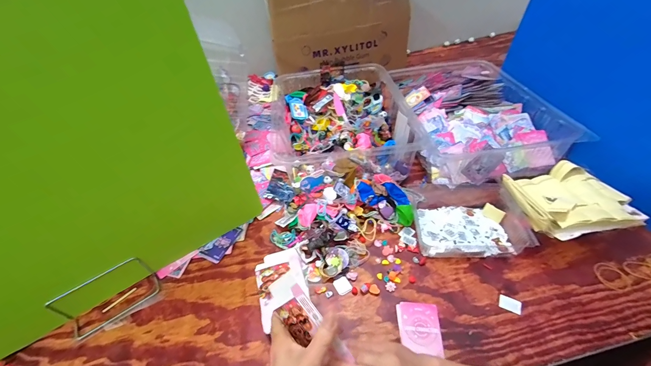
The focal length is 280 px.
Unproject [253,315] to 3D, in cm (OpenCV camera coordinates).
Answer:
(-13.1, 24.2, 51.5)

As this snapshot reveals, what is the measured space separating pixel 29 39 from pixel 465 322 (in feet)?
2.559

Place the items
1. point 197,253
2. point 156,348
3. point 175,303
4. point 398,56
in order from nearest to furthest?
point 156,348 < point 175,303 < point 197,253 < point 398,56

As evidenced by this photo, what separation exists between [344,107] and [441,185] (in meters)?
0.337

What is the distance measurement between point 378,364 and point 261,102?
945 millimetres

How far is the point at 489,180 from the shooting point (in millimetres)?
635

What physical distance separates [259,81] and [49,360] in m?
1.049

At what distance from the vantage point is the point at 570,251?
0.551 meters

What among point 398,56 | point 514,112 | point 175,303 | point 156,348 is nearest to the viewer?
point 156,348

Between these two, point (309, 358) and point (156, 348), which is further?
point (156, 348)

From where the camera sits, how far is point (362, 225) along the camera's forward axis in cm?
62.3

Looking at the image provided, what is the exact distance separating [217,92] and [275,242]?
12.71 inches

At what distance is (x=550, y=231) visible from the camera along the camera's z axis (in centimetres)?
49.4

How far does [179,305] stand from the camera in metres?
0.536

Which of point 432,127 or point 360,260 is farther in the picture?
point 432,127

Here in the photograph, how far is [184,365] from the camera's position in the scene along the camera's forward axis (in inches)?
18.35

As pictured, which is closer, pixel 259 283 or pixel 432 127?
pixel 259 283

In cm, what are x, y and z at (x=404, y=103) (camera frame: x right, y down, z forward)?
(20.0, -20.1, 71.5)

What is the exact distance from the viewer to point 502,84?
0.790 m

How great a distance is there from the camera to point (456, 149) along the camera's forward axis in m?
0.685

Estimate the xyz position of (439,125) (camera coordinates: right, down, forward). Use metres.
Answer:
(0.297, -0.149, 0.734)

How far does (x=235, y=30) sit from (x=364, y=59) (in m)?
0.601

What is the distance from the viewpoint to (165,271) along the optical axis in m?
0.584
